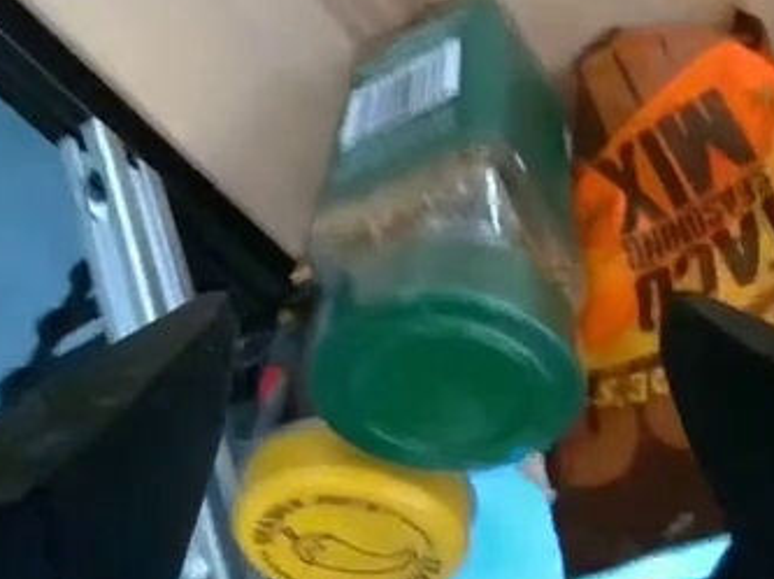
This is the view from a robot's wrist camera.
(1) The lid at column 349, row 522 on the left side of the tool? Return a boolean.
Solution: True
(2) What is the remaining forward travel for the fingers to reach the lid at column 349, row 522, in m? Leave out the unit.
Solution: 0.03
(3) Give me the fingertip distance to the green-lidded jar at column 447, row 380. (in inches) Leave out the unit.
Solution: 1
